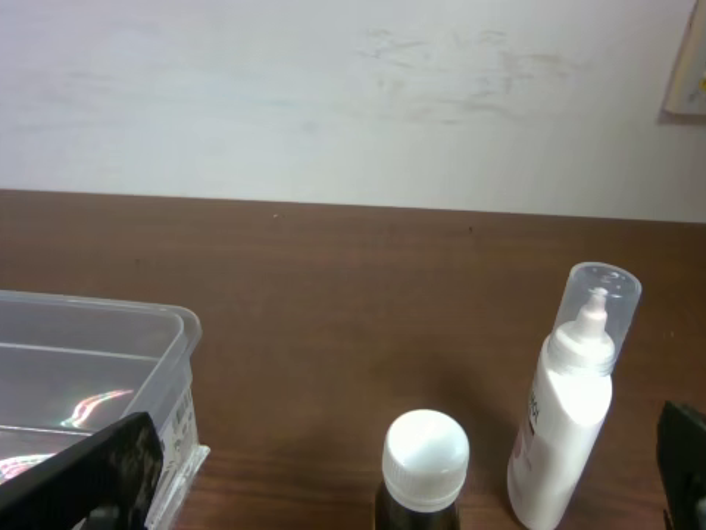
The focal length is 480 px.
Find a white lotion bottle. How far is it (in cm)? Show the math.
Location: (571, 392)
Endpoints: (533, 386), (608, 408)
Apparent span = √((608 - 533)² + (408 - 386)²) = 78 px
Actual span ≈ 3.4 cm
Distance = focal length · actual span / apparent span = 480 · 3.4 / 78 = 20.9 cm
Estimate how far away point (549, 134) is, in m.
0.606
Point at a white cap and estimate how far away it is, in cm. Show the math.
Location: (427, 451)
Endpoints: (383, 460), (468, 460)
Apparent span = 468 - 383 = 85 px
Actual span ≈ 2.9 cm
Distance = focal length · actual span / apparent span = 480 · 2.9 / 85 = 16.4 cm
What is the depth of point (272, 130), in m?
0.600
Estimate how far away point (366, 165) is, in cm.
62.5
